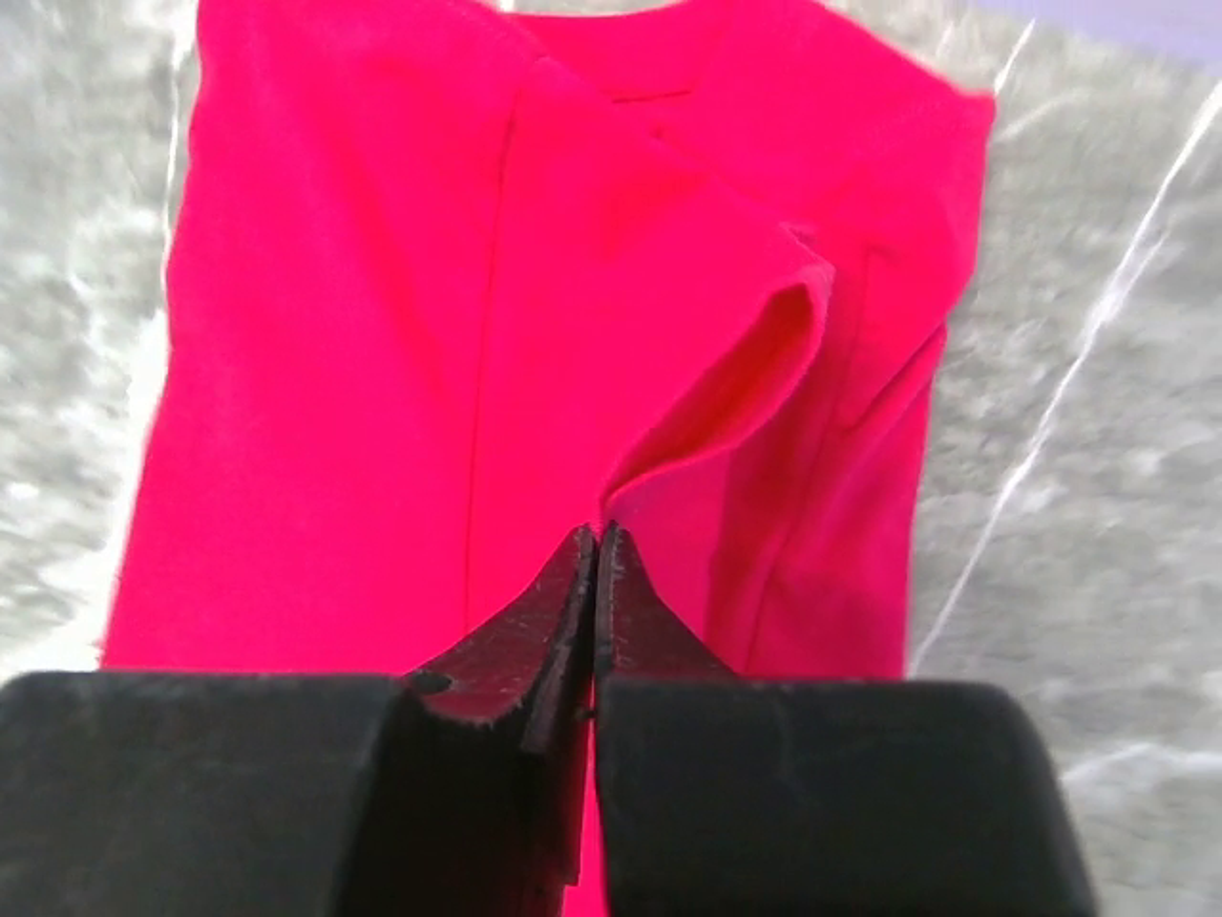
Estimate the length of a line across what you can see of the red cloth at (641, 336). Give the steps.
Actual size ~ 23.5 cm
Endpoints: (171, 333), (944, 339)
Apparent size = sqrt((944 - 171)**2 + (339 - 333)**2) = 773 px
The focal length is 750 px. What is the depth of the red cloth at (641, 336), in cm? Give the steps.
Depth = focal length * actual size / apparent size = 750 * 23.5 / 773 = 22.8 cm
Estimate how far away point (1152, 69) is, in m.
0.246
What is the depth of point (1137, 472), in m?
0.239
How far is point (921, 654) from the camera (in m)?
0.234
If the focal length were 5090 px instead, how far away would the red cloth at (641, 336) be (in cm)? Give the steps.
Depth = focal length * actual size / apparent size = 5090 * 23.5 / 773 = 154.7 cm
